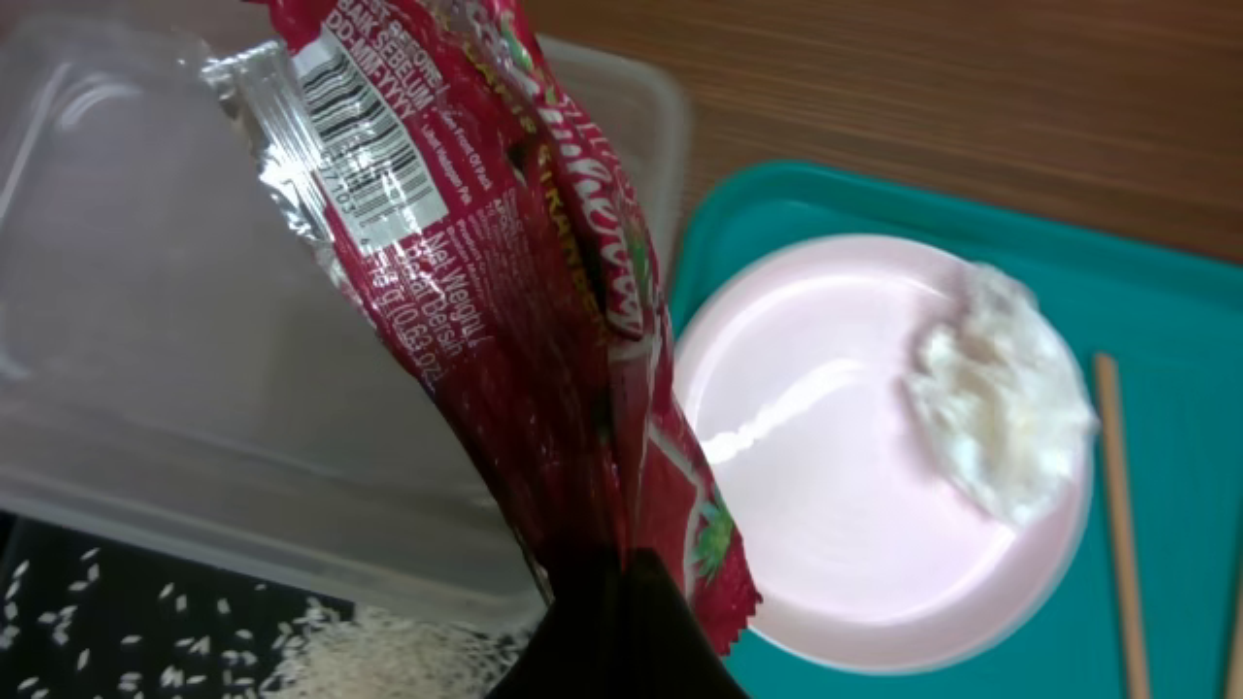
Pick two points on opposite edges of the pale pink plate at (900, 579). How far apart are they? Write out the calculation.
Physical size ≈ 19.0 cm
Opposite edges: (824, 239), (958, 659)
Apparent size = √((958 - 824)² + (659 - 239)²) = 441 px
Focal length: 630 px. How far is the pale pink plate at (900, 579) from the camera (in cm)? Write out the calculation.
Distance = focal length · physical size / apparent size = 630 · 19.0 / 441 = 27.1 cm
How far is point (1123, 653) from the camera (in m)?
0.29
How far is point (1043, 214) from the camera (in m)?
0.31
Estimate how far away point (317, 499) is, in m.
0.29
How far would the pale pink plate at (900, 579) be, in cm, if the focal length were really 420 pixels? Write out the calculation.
Distance = focal length · physical size / apparent size = 420 · 19.0 / 441 = 18.1 cm
